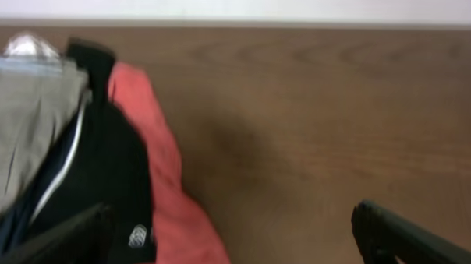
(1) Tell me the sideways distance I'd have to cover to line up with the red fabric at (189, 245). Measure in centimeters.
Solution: left 5.1
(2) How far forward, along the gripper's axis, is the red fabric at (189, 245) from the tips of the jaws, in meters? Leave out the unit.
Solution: 0.128
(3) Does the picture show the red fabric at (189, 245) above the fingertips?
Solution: no
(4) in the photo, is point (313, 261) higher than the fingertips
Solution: no
